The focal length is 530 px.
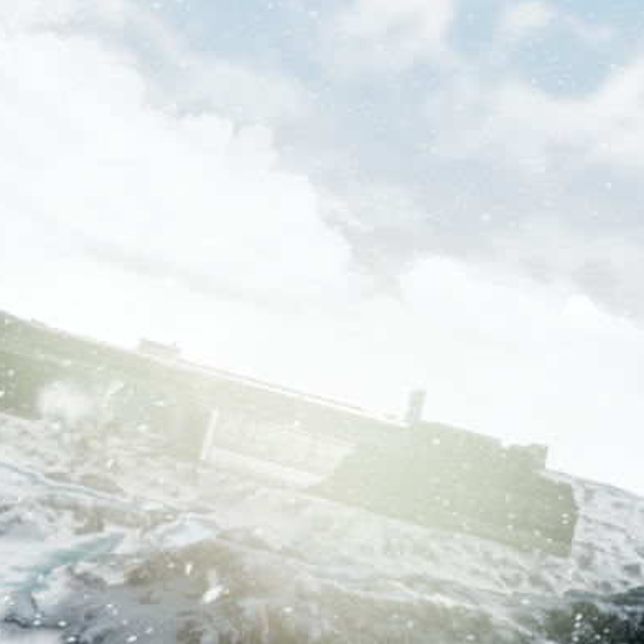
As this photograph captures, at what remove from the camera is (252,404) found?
3472 cm

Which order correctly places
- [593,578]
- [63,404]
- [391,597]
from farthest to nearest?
[63,404], [593,578], [391,597]

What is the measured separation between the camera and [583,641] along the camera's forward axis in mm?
13485

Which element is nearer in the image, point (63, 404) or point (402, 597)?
point (402, 597)

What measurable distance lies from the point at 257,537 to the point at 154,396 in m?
17.7

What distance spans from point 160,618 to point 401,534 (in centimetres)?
1468

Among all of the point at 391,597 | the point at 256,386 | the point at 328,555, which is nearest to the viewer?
the point at 391,597

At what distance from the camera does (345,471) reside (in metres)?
25.4

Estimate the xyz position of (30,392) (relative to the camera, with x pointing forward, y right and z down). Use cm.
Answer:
(2491, -1457, 368)

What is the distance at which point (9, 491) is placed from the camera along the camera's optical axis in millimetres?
15003

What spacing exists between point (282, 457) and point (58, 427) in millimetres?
10671

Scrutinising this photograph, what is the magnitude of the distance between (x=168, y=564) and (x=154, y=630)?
196cm

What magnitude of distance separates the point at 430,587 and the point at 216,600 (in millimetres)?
9684

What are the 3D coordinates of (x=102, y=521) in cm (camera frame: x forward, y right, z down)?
(1448, -645, 592)

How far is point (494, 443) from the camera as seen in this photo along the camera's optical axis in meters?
28.1

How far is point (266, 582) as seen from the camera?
9830mm

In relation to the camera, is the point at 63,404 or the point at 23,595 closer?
the point at 23,595

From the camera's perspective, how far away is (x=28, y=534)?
11788mm

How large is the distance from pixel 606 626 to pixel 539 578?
24.4 feet

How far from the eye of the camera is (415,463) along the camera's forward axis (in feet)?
84.3

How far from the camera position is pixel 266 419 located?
1018 inches

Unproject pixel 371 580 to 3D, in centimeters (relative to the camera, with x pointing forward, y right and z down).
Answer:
(1697, 159, 872)
